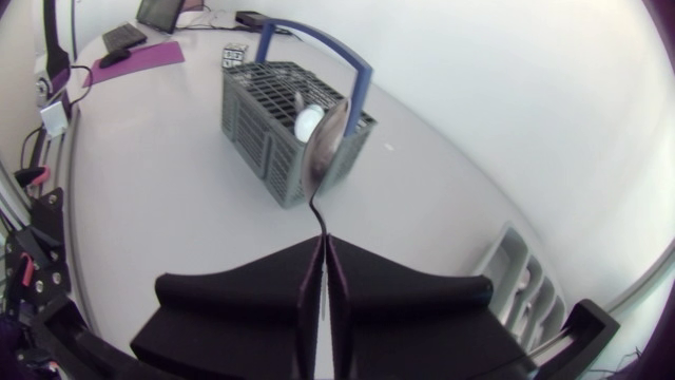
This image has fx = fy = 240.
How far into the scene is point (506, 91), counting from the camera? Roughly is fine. 50 cm.
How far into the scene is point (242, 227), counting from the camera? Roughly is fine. 30 cm.
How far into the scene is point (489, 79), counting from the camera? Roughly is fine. 52 cm.
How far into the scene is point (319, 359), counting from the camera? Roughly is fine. 21 cm.
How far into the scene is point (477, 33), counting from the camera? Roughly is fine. 49 cm.
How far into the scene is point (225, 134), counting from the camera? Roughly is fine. 40 cm.
